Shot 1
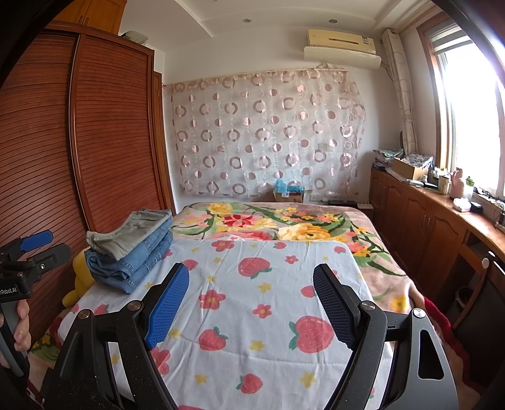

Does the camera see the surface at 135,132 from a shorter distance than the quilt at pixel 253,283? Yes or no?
no
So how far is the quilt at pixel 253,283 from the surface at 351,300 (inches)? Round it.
12
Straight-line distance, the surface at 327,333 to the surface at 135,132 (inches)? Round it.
51
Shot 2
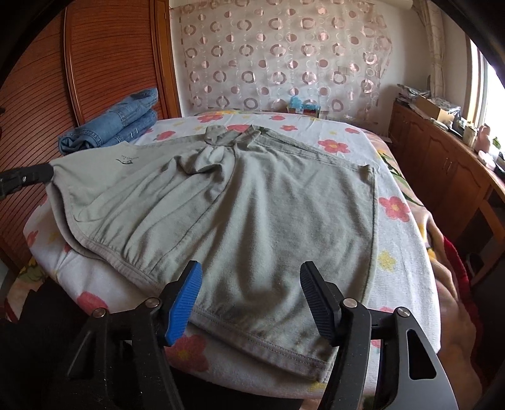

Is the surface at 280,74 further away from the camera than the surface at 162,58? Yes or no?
yes
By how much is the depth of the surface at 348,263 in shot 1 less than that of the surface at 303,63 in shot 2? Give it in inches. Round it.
44
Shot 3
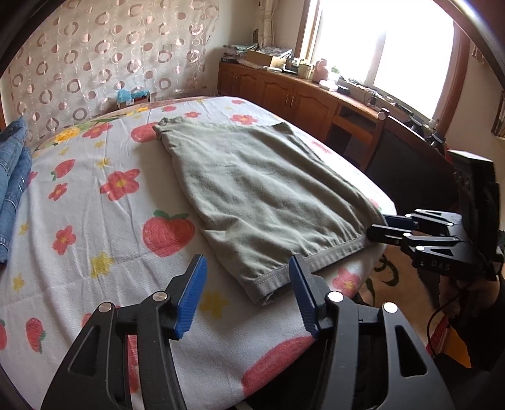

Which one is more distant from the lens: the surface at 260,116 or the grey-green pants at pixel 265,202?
surface at 260,116
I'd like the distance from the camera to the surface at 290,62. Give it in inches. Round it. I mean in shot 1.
60
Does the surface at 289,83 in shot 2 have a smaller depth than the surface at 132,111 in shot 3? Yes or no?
no
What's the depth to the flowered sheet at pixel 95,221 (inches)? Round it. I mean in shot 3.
6
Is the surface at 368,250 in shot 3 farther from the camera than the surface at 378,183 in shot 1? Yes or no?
no
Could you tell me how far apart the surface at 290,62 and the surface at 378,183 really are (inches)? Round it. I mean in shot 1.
59
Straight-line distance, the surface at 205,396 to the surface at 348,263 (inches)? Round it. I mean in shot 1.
14
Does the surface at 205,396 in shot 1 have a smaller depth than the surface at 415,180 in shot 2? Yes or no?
yes
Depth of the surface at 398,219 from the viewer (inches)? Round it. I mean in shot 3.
7
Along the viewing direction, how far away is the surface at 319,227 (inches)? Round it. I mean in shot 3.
7
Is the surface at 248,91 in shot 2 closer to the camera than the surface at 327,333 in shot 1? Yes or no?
no
